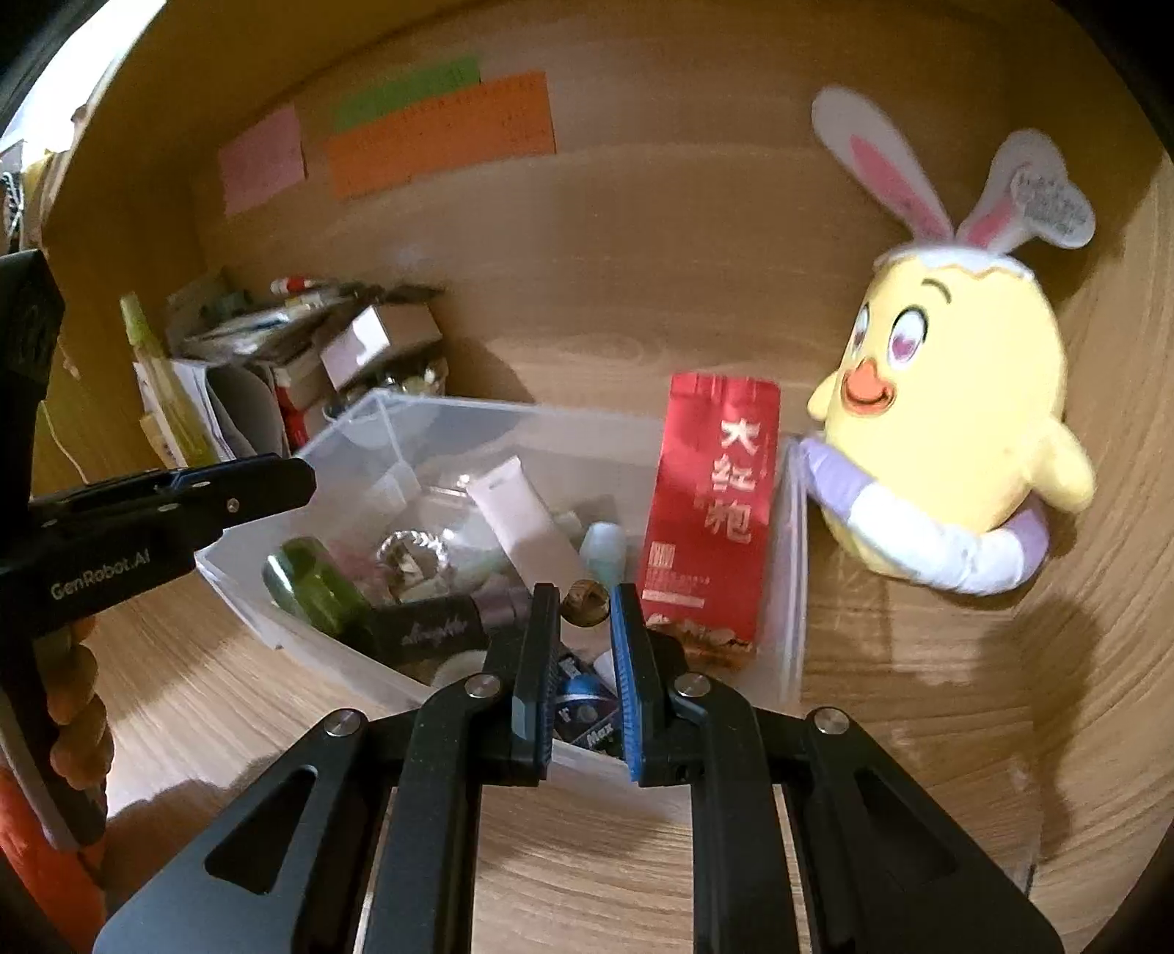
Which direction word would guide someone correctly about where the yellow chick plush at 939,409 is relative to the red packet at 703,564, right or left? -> right
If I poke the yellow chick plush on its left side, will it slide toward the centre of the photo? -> no
